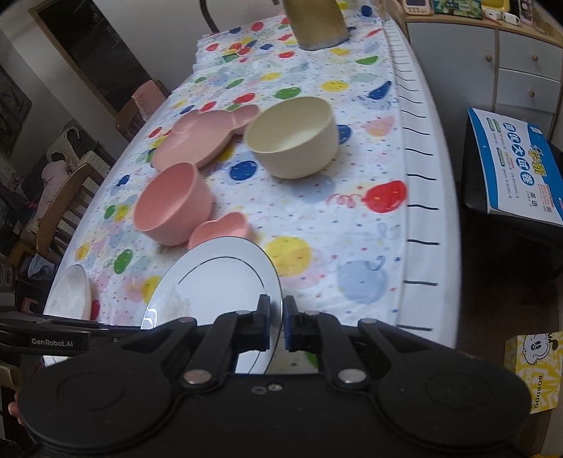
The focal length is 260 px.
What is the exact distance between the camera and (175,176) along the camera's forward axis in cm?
34.5

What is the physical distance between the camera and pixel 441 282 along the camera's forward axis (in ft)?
0.600

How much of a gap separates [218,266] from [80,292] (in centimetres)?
36.4

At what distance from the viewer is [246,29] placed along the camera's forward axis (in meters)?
0.714

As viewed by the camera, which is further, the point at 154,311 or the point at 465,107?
the point at 465,107

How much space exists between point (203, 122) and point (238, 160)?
169mm

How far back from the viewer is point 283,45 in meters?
0.595

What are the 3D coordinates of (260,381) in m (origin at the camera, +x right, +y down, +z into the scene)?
(-0.004, 0.034, 0.056)

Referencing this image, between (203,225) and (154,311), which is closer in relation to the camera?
(154,311)

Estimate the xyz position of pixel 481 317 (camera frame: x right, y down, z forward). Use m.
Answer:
(0.719, 0.272, 0.680)

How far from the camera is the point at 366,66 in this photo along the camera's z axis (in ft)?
1.276

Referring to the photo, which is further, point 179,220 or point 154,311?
point 179,220

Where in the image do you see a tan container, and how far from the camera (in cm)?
(314, 21), 45.6 cm

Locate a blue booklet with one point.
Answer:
[510,165]

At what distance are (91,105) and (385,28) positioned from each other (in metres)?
2.282

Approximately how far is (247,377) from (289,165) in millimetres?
247

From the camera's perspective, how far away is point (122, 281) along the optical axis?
13.60 inches

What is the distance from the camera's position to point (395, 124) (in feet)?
0.923

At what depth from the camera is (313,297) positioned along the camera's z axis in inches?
8.85
